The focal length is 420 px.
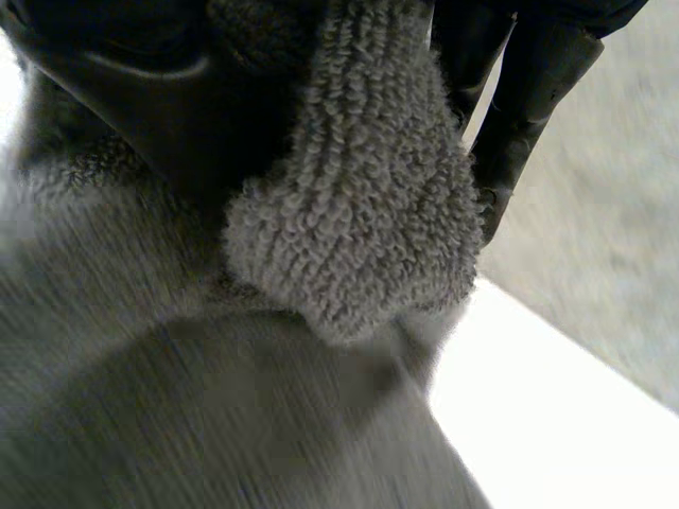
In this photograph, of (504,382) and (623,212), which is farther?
(623,212)

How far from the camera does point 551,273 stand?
49.3cm

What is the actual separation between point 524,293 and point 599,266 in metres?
0.09

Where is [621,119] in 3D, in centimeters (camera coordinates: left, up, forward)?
(-29.7, 13.7, 43.1)

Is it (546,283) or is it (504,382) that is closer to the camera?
(504,382)

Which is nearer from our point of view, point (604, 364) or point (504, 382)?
point (504, 382)

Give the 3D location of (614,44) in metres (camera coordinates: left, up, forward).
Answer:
(-0.282, 0.209, 0.418)

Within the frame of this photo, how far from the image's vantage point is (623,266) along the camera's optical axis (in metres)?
0.46

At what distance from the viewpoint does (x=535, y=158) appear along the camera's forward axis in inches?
18.50

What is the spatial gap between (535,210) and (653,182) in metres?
0.12

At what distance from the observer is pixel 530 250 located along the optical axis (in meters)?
0.50

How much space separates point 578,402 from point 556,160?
0.26 meters

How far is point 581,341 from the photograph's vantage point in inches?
19.64

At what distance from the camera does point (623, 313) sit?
47.5 cm

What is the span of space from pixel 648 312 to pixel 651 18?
304 millimetres

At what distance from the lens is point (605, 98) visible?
1.415 feet

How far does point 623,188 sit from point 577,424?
0.846 feet

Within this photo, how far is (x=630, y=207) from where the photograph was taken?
44.7 cm

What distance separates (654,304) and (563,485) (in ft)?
0.96

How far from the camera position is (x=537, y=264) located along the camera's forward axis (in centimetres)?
49.8

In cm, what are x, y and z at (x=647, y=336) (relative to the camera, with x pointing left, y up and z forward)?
(-35.5, -9.8, 47.1)
